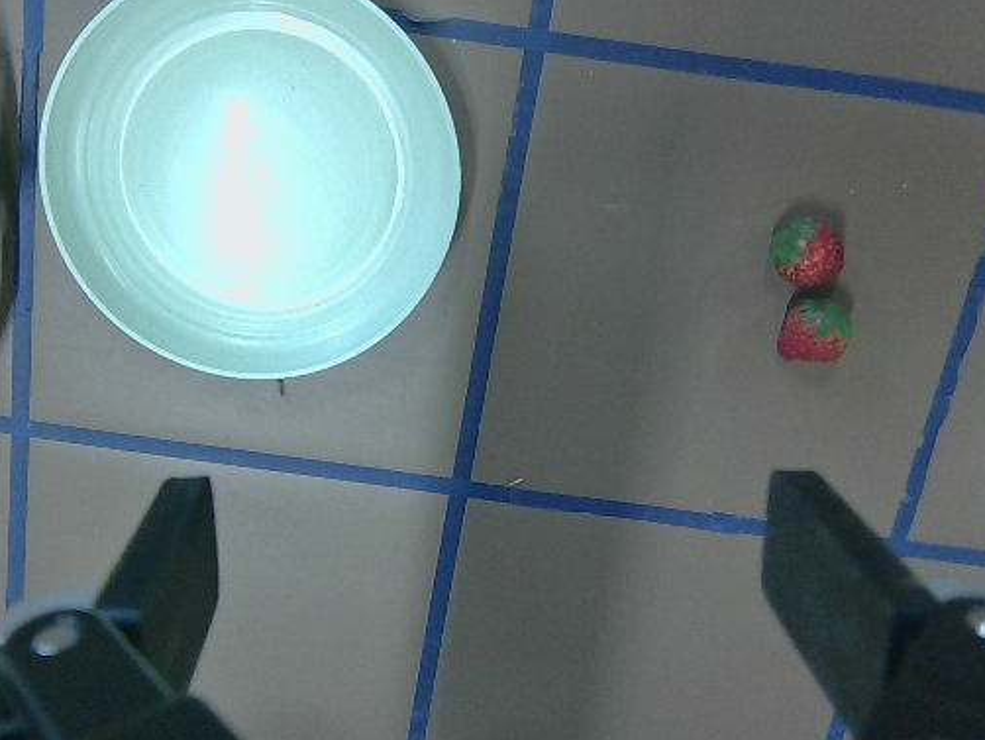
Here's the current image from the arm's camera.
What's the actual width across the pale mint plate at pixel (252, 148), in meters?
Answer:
0.195 m
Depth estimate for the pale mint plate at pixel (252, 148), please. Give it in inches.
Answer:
17.3 in
